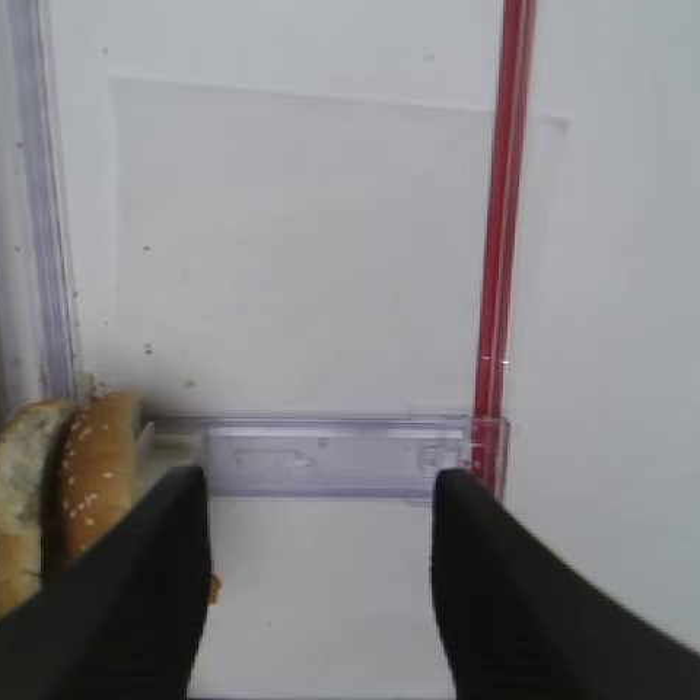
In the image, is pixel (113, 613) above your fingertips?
No.
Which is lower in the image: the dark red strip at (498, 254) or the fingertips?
The fingertips are lower in the image.
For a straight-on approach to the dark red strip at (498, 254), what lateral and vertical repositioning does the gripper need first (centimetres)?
You'd go 6.5 centimetres to the right and 0.4 centimetres up.
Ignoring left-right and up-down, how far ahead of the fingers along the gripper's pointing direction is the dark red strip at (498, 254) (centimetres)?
The dark red strip at (498, 254) is 15.0 centimetres ahead.
